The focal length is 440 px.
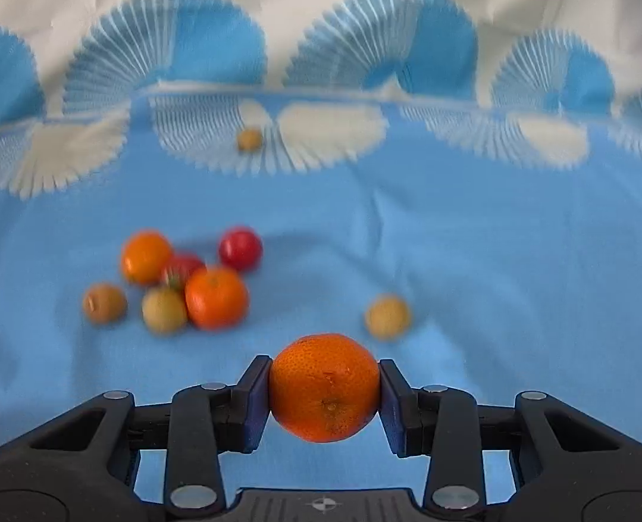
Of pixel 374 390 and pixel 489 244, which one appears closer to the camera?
pixel 374 390

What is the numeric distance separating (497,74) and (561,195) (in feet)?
0.818

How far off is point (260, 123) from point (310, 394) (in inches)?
16.20

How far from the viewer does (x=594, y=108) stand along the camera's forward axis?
60.4cm

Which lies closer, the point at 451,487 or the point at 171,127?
the point at 451,487

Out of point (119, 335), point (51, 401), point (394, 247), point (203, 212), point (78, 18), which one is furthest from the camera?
point (78, 18)

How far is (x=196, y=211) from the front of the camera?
0.354 m

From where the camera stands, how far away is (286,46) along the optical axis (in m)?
0.447

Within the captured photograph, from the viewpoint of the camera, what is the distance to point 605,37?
1.807ft

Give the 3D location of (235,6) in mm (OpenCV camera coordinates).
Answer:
(-101, -300, 460)

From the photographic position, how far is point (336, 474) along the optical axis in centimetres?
18.7

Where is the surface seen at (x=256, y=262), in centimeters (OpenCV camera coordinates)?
(-4.3, 0.1, 29.6)

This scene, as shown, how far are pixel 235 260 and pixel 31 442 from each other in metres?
0.227

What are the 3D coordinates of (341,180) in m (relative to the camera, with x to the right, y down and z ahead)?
(0.018, -0.071, 0.393)

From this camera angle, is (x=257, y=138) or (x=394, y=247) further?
(x=257, y=138)

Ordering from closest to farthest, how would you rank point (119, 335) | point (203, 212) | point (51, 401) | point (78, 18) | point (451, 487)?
1. point (451, 487)
2. point (51, 401)
3. point (119, 335)
4. point (203, 212)
5. point (78, 18)

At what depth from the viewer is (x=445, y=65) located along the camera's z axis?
516 mm

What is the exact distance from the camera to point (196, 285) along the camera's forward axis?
9.83 inches

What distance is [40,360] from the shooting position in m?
0.225

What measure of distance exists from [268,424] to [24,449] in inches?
6.10

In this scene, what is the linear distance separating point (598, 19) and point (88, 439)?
31.32 inches

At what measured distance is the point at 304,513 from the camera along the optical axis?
0.179 feet

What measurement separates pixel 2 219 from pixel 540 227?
481 millimetres
